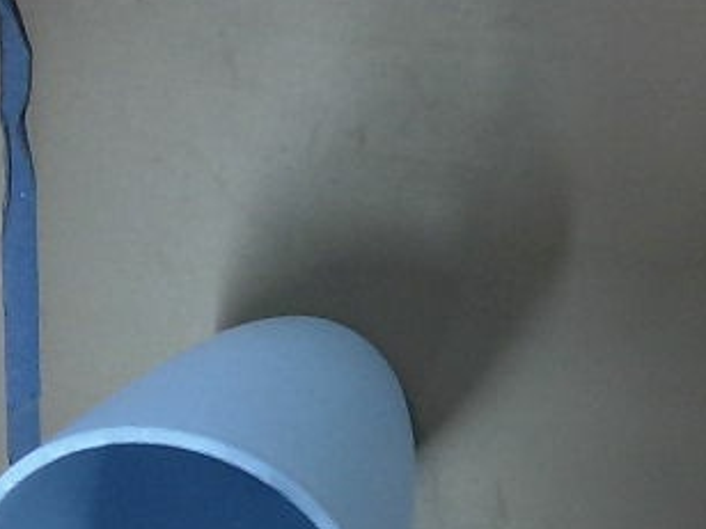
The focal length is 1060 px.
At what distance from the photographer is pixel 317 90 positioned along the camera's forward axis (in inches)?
10.30

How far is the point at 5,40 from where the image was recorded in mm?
274

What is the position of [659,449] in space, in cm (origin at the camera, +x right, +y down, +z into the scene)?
(7.8, 4.8, 26.8)

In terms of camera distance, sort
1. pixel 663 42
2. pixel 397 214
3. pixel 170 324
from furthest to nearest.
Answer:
pixel 170 324 → pixel 397 214 → pixel 663 42

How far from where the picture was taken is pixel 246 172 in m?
0.271

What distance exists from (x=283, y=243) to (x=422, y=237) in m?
0.036

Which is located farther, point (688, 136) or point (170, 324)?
point (170, 324)

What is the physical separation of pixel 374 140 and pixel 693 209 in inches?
3.08

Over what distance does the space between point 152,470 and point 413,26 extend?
12.2cm

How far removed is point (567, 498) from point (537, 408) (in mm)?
27

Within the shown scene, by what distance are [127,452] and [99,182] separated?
0.246 feet

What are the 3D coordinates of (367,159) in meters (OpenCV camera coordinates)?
(0.004, -0.026, 0.263)

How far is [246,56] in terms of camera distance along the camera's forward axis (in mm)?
263

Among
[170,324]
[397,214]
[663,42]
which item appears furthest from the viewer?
[170,324]

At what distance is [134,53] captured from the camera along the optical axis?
0.269 meters

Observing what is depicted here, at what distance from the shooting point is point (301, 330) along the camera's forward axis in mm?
261

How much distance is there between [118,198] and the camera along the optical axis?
0.279 metres

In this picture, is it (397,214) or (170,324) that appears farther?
(170,324)

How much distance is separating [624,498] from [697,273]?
0.063 meters

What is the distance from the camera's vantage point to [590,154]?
0.252 meters

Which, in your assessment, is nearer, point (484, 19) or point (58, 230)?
point (484, 19)

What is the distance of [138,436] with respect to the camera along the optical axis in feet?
0.594

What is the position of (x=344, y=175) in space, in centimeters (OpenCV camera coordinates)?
(-0.2, -2.2, 26.6)
